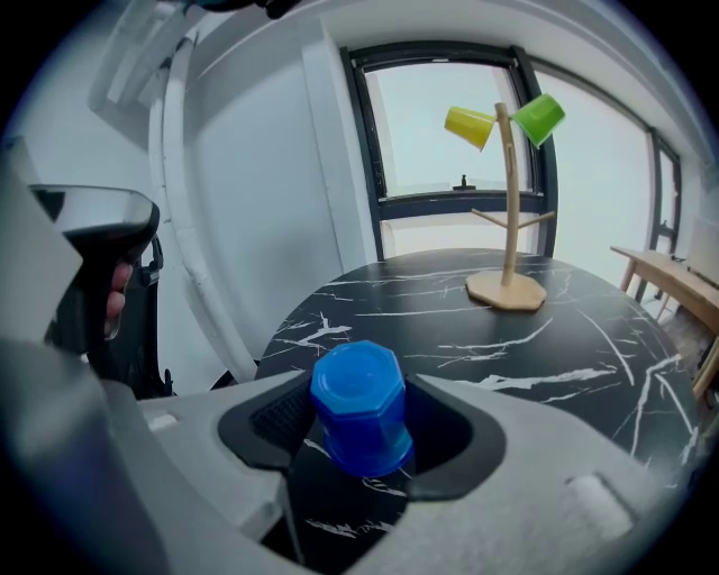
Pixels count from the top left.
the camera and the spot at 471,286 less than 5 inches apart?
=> No
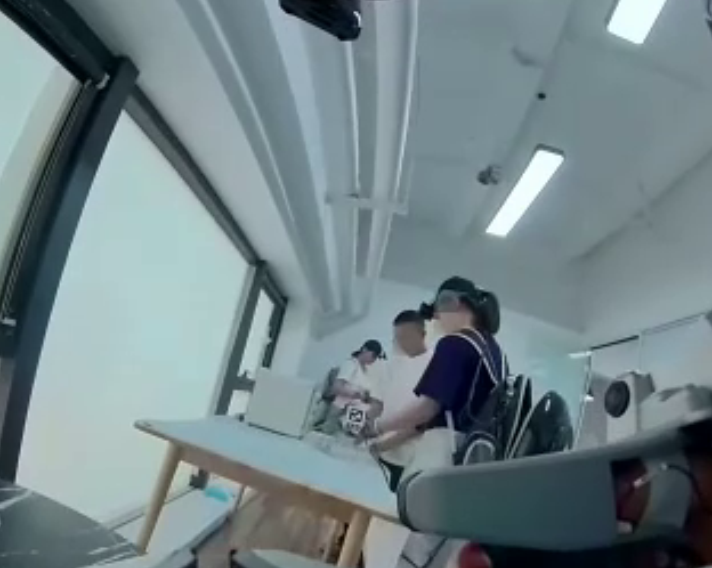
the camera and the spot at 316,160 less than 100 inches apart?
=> Yes
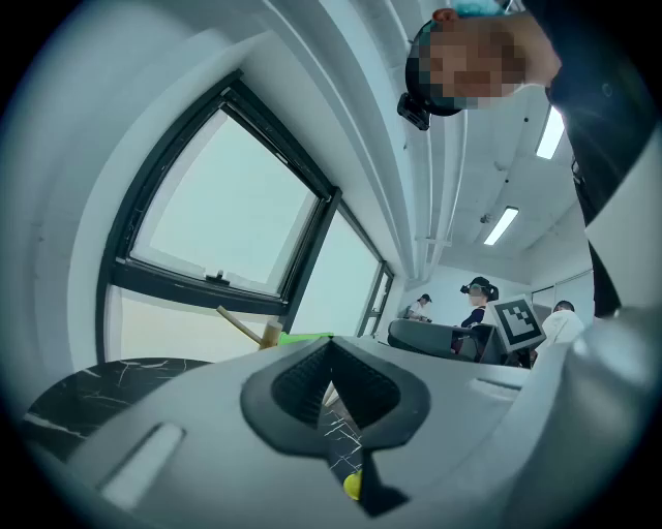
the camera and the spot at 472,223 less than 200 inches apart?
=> Yes
